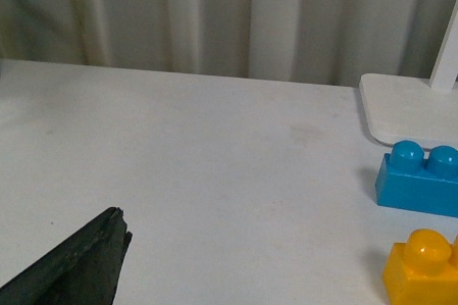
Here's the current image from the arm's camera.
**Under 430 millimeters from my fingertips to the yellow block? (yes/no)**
Yes.

